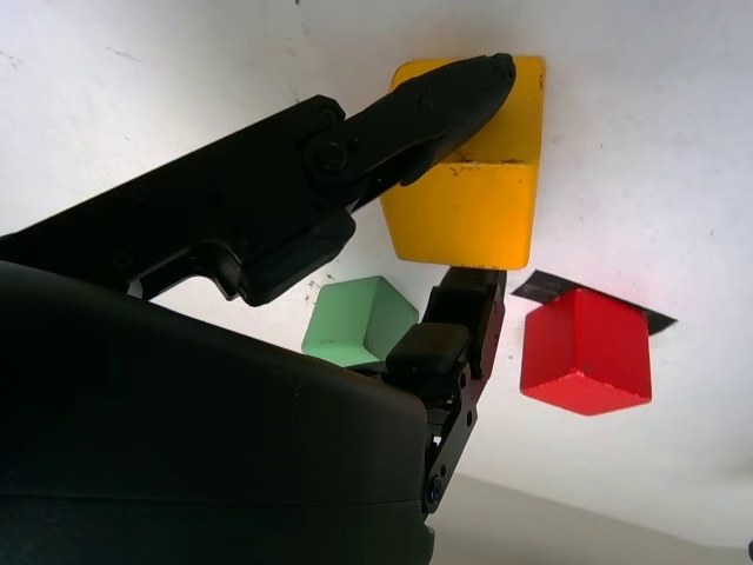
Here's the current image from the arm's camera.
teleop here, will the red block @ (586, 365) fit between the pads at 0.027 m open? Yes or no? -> no
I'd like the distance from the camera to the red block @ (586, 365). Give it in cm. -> 22.0 cm
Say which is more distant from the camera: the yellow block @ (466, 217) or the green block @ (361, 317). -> the green block
